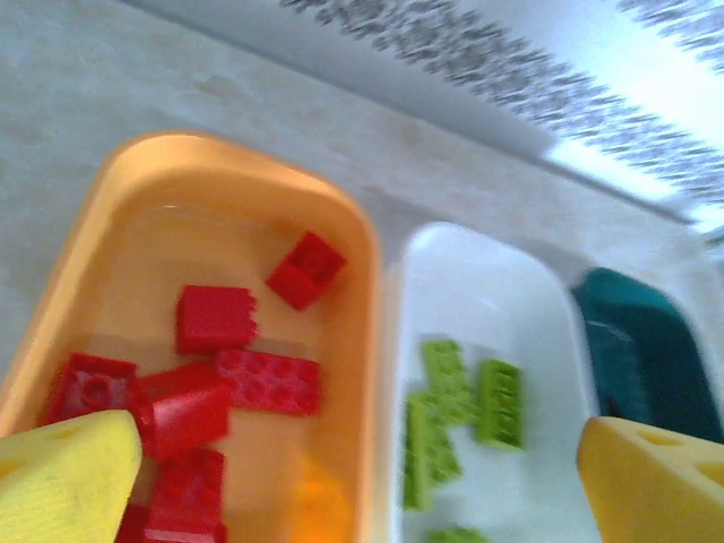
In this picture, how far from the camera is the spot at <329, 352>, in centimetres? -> Its depth is about 29.2cm.
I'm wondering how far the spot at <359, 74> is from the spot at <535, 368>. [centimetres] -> My estimate is 32.7cm.
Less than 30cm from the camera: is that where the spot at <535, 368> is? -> Nope
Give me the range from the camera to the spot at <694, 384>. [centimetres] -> Close to 40.7cm.
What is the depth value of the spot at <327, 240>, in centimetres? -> It's roughly 30.8cm from the lens.
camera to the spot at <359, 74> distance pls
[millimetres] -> Depth: 451mm.
